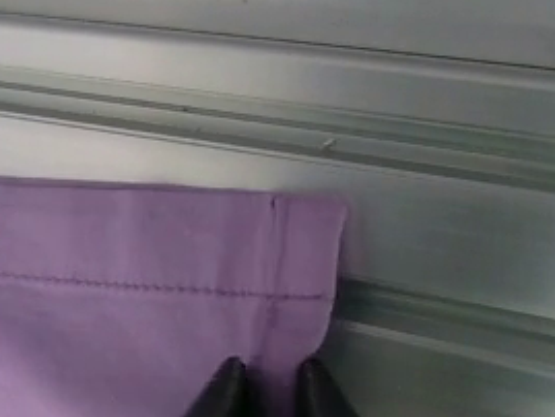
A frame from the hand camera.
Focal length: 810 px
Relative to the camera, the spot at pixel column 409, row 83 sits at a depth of 138 mm.
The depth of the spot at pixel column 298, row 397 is 136 mm.
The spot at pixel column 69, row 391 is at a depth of 158 mm.
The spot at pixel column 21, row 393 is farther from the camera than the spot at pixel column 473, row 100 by 27 mm.
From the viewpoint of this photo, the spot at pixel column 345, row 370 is 148 mm away.
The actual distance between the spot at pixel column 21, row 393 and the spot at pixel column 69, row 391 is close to 11 mm.
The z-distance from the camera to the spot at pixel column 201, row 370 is 149 mm.
